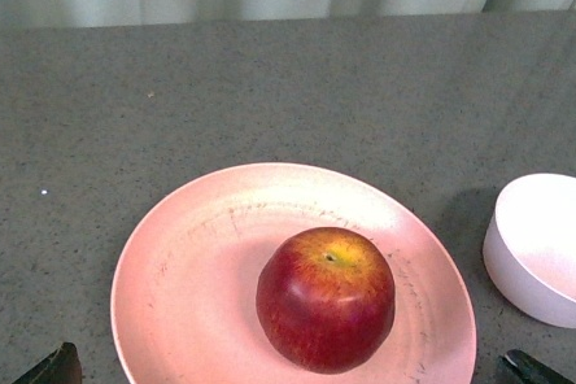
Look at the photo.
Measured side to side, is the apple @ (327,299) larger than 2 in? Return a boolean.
true

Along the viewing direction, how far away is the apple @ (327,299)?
roughly 10.5 in

